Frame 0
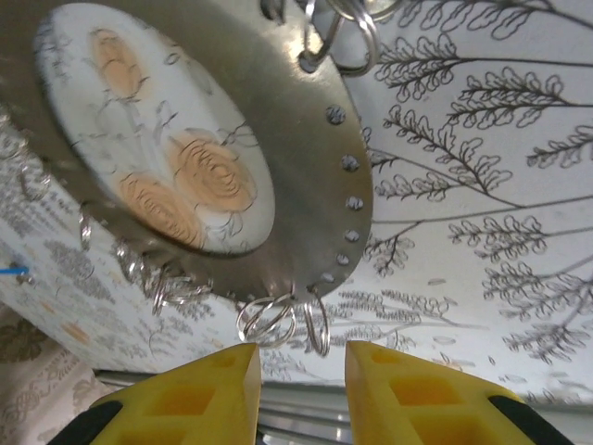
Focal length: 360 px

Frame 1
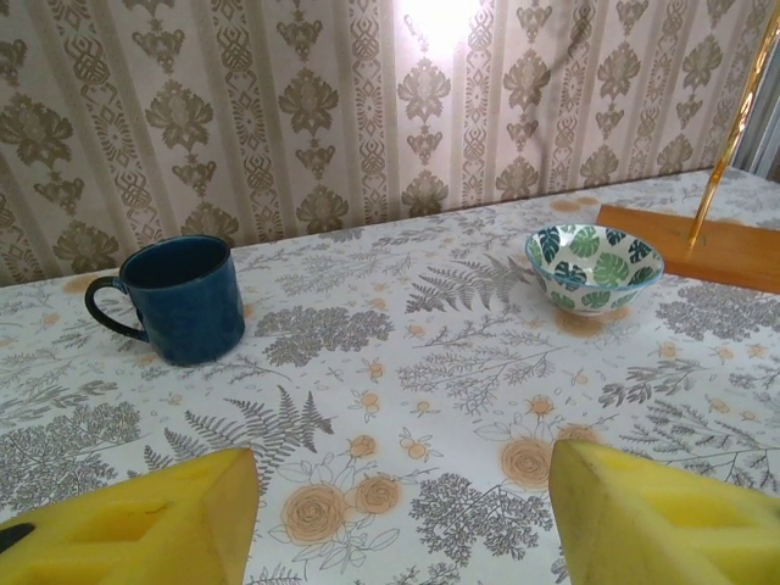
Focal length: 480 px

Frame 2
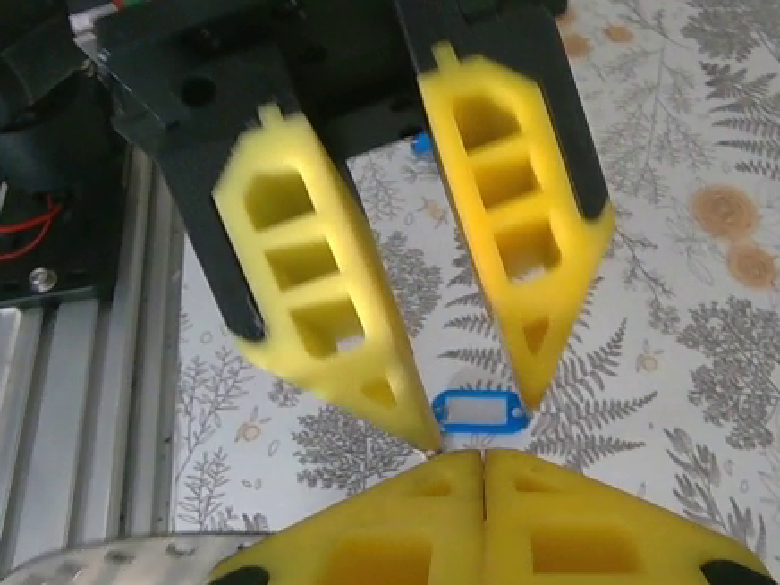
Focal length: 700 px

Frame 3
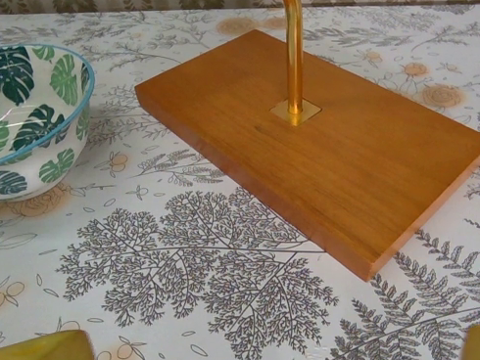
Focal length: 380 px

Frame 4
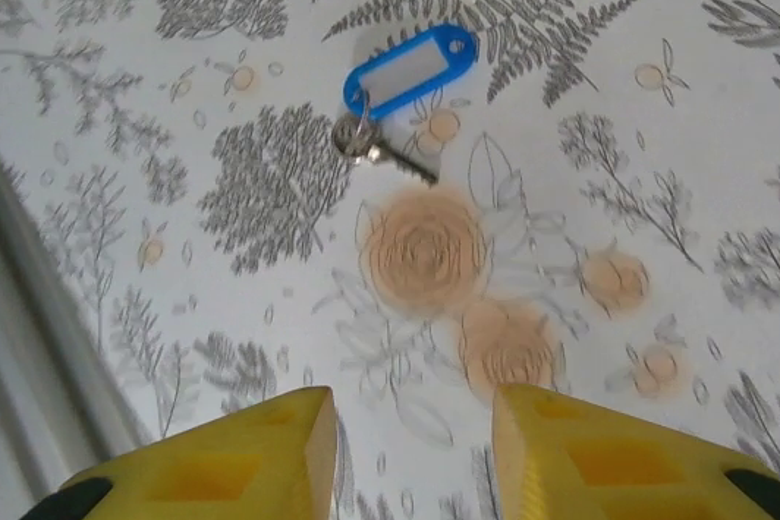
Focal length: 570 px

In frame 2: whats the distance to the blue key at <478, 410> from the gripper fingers approx. 26 cm
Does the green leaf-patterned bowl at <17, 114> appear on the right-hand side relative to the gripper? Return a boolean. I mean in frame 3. false
